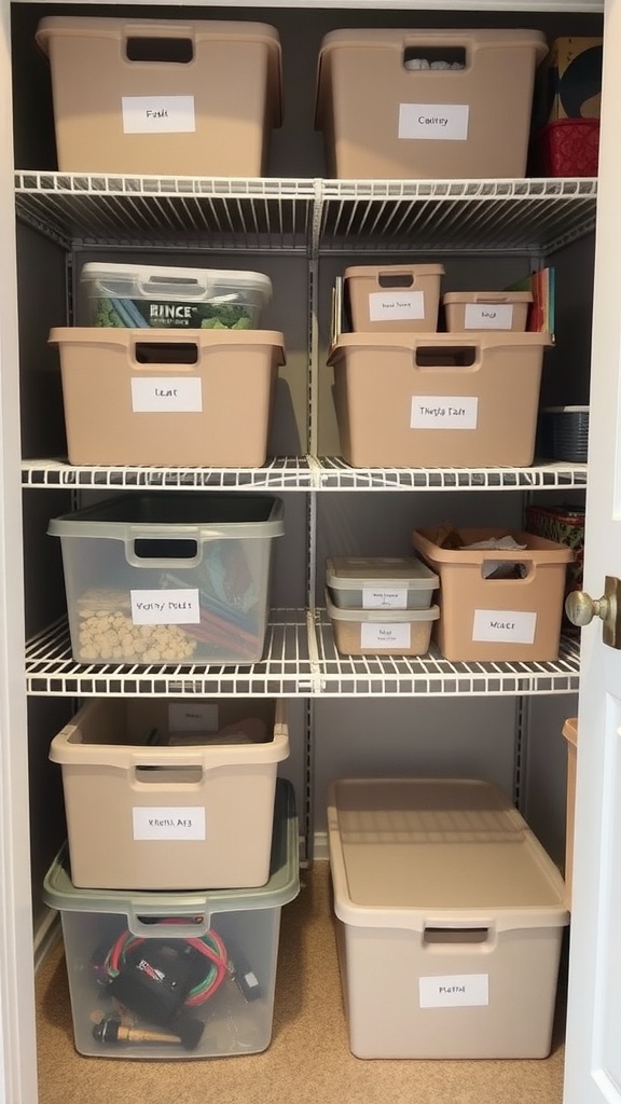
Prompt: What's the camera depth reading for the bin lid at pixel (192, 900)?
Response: 6.7 ft

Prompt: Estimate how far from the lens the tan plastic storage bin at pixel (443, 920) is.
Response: 6.7 ft

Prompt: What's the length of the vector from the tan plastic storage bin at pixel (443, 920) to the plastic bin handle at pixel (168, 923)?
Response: 1.5 ft

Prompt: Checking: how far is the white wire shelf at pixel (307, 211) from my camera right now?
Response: 7.3 ft

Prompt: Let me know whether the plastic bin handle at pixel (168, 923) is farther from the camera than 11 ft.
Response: no

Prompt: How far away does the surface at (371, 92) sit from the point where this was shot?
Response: 6.6 ft

